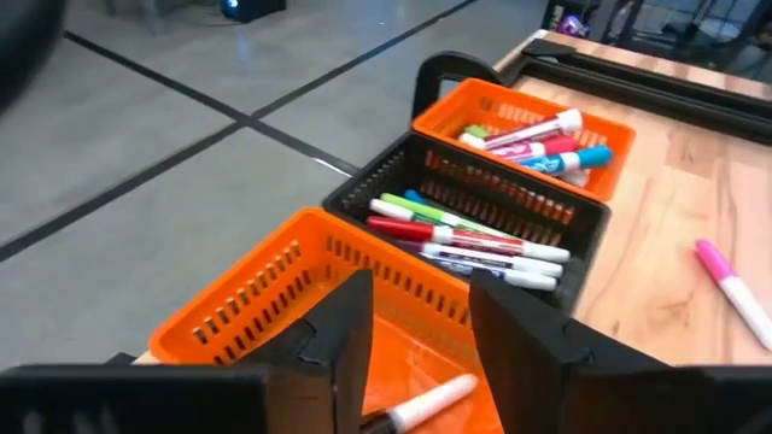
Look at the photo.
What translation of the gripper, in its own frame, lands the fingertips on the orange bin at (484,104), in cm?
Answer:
right by 8.1 cm, up by 3.3 cm, forward by 29.5 cm
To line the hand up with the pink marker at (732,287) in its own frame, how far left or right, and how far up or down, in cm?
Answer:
right by 22.6 cm, down by 7.9 cm
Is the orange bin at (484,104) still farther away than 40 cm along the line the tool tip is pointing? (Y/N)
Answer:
N
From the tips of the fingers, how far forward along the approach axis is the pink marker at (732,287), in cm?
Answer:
13.8 cm
